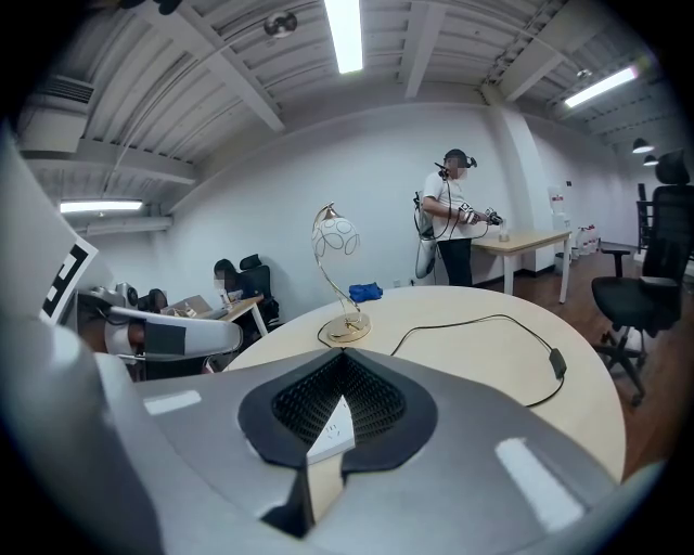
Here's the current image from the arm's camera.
If you stretched a string from the standing person @ 451,217 straight to the lamp @ 344,323, how long would it be, in m? Reply in plain English.
Answer:
1.09 m or so.
How much distance separates the camera from the standing person @ 451,217, in m? Reply in plain English.
Answer:
I'd estimate 1.04 m.
What depth would a depth sensor at the camera report for the lamp @ 344,323, in m? Reply in plain English.
Answer:
Somewhere near 0.52 m.
Find the distance between the spot at pixel 440,274 and the camera. (Unit: m) Reply in plain English.
Answer:
Its depth is about 1.60 m.
Depth of the spot at pixel 304,302 from the viewer, in m? Reply in plain English.
Answer:
The depth is 1.94 m.
Compute the depth of the spot at pixel 416,134 in camera coordinates. (Unit: m) Reply in plain English.
Answer:
The spot at pixel 416,134 sits about 1.37 m away.
If you measured from the camera, how much farther would the spot at pixel 396,143 be than the spot at pixel 244,307, in m? Reply in plain English.
Answer:
Approximately 0.23 m.
When you look at this photo, can you tell me which of the two, the spot at pixel 308,302 or the spot at pixel 248,307, is positioned farther away from the camera that took it? Reply in plain English.
Answer:
The spot at pixel 308,302 is the more distant one.
